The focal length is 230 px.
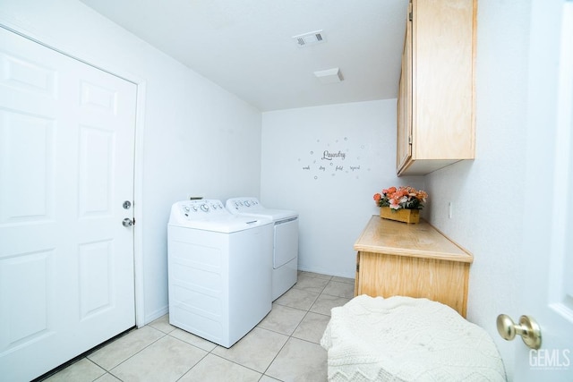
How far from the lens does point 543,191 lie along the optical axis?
1.47 feet

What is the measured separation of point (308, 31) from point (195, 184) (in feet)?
5.52

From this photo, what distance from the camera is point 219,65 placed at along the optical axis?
2.18 metres

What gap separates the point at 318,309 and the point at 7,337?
81.7 inches

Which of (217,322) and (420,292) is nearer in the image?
(420,292)

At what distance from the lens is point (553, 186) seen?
42 cm

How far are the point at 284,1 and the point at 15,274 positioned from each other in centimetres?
218

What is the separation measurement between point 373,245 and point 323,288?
171 centimetres

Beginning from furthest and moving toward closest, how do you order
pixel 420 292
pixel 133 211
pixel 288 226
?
pixel 288 226
pixel 133 211
pixel 420 292

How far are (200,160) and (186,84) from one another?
739 millimetres

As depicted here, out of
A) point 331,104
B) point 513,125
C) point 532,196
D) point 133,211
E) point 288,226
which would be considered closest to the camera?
point 532,196

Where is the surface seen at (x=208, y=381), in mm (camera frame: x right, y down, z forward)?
(-464, 1128, 1356)

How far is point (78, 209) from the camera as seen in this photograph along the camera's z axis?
1.50 meters

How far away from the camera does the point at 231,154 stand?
2875mm

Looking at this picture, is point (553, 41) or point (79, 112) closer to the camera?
point (553, 41)

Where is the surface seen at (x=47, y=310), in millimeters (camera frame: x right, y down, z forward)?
(-1418, 710, 1357)

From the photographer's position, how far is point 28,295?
4.23 ft

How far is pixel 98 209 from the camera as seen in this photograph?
1.61 m

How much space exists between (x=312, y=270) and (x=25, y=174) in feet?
9.61

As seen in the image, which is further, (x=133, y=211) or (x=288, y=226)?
(x=288, y=226)

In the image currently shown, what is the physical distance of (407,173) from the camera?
89.4 inches

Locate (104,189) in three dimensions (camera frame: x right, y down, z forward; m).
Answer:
(-1.30, -0.01, 1.63)

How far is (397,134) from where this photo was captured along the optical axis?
2.61m
